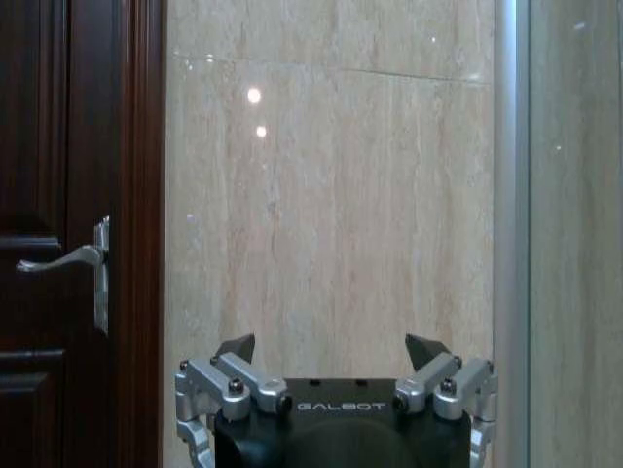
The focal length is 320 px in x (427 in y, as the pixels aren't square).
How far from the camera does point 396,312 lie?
0.482 metres

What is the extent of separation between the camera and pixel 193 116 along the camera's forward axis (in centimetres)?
44.5

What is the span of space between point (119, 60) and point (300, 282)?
342mm

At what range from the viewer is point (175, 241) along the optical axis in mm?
439

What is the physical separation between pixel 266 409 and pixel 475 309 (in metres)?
0.469

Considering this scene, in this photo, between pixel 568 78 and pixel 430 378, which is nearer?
pixel 430 378

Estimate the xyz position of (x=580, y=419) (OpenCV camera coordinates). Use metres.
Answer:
(0.448, 0.233, 0.527)

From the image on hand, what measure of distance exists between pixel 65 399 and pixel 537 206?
0.779 metres

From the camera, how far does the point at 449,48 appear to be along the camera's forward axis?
0.500 m

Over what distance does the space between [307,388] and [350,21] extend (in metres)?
0.455

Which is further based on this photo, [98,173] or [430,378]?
[98,173]

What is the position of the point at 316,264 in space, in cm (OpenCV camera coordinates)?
(0.2, 3.1, 46.6)

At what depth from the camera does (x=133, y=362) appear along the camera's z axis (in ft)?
1.362

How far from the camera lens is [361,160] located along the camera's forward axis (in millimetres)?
477

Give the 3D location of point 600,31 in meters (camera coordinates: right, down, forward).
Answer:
(0.467, -0.250, 0.517)

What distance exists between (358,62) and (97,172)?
445 millimetres

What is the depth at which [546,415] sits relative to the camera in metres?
0.481

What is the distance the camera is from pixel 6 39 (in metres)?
0.504

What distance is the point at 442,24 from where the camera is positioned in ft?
1.636

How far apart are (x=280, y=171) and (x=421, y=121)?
0.229m
